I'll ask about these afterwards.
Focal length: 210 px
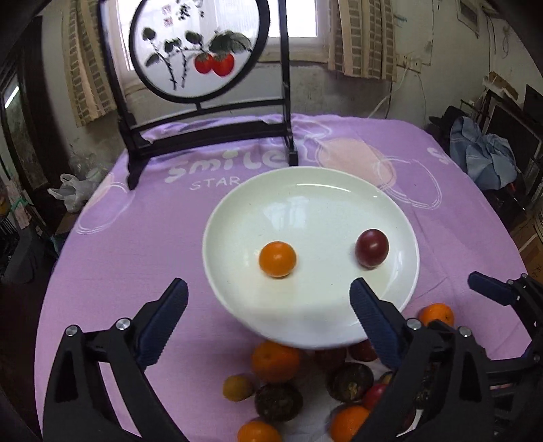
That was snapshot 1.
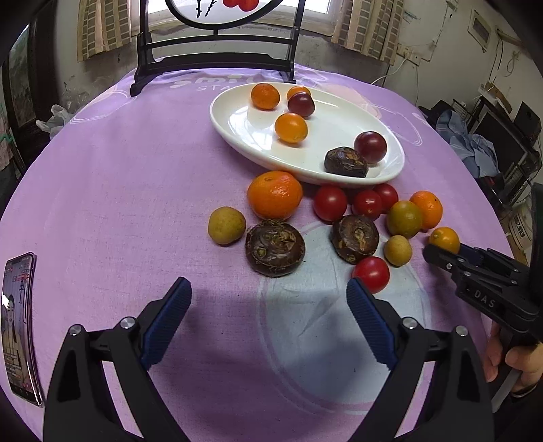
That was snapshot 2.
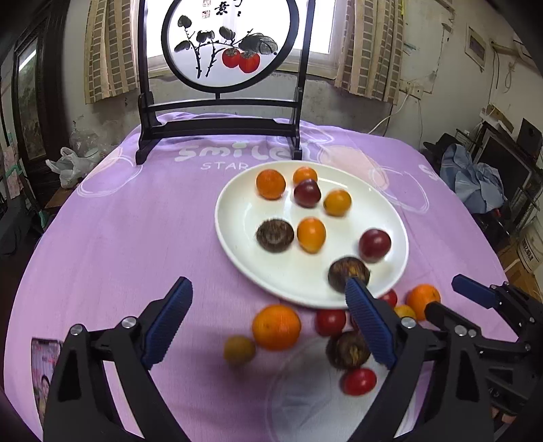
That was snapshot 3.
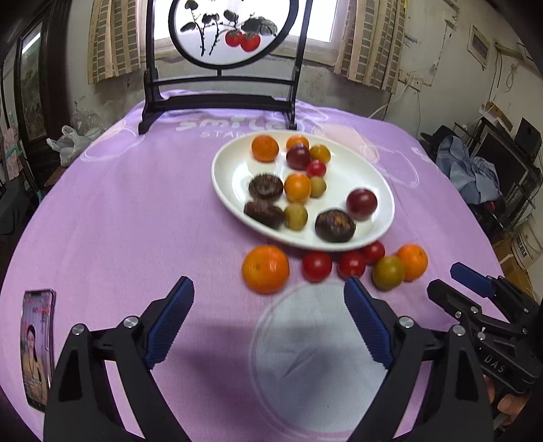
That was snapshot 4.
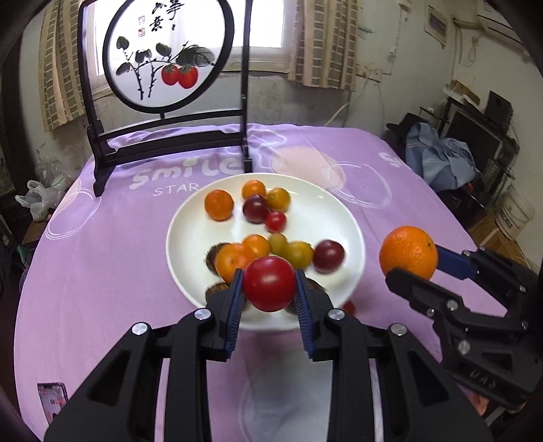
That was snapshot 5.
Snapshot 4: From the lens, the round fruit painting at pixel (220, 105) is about 0.422 m away.
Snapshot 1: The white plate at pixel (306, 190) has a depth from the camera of 0.306 m.
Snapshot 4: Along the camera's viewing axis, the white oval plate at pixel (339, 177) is 0.320 m out.
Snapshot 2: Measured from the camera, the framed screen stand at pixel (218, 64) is 0.357 m away.
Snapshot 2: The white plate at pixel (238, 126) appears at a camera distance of 0.239 m.
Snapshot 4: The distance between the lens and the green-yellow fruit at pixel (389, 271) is 0.181 m.
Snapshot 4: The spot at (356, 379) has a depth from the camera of 0.136 m.
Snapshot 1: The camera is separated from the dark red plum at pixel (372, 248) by 0.199 m.
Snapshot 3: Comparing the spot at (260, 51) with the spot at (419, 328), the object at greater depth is the spot at (260, 51).
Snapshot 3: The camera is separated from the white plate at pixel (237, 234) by 0.248 m.
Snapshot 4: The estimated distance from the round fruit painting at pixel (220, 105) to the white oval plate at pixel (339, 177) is 0.318 m.
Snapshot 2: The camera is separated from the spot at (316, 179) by 0.164 m.
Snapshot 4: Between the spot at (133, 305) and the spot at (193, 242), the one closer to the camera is the spot at (133, 305).
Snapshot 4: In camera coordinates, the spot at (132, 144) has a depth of 0.335 m.
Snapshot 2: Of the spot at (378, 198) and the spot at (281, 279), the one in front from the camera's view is the spot at (281, 279).
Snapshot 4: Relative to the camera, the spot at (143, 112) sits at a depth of 0.364 m.
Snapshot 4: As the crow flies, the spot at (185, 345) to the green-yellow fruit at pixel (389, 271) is 0.203 m.
